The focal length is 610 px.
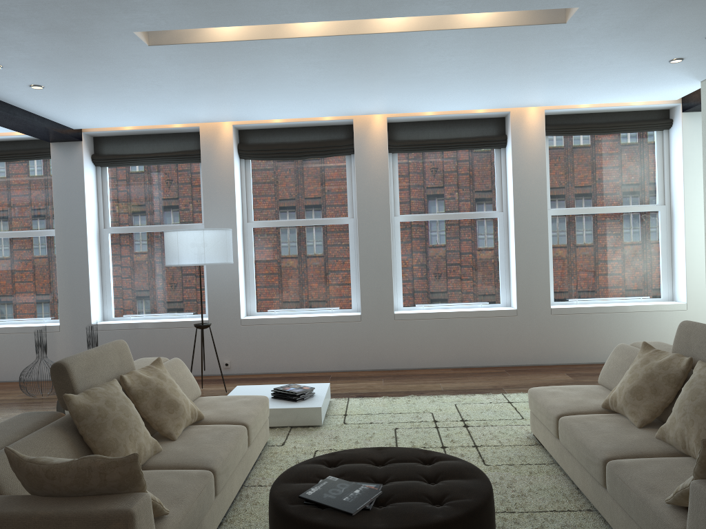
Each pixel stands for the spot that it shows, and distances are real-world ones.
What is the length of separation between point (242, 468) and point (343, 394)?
252cm

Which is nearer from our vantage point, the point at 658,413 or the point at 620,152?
the point at 658,413

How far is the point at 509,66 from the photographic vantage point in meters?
5.32

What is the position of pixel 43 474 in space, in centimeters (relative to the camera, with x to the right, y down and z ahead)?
(-111, 75, 219)

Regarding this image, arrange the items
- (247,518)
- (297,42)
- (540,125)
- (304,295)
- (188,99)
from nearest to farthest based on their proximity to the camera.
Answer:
(247,518) < (297,42) < (188,99) < (540,125) < (304,295)

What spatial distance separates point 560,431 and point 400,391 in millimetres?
2597

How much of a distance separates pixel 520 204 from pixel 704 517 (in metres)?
5.38

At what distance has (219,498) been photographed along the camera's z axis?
3.19 meters

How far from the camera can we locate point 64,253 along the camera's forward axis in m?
7.42

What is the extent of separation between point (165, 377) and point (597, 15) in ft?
12.3

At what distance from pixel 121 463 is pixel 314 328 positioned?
5133mm

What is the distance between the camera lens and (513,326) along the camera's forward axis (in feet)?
23.7

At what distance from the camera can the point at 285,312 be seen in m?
7.66

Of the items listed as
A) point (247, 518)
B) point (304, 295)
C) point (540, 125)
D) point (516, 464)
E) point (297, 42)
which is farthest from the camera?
point (304, 295)

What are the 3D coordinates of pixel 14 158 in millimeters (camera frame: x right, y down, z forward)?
(-4247, -1329, 7679)

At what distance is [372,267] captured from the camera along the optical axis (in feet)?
23.8

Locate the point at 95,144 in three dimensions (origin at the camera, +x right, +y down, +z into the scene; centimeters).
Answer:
(-323, -151, 766)

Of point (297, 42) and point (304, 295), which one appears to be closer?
point (297, 42)

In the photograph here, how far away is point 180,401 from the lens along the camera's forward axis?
3726mm

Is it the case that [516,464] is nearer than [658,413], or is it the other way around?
[658,413]

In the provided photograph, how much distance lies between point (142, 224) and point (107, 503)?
6012mm

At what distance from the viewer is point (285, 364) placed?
24.1ft

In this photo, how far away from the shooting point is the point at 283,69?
5142 mm
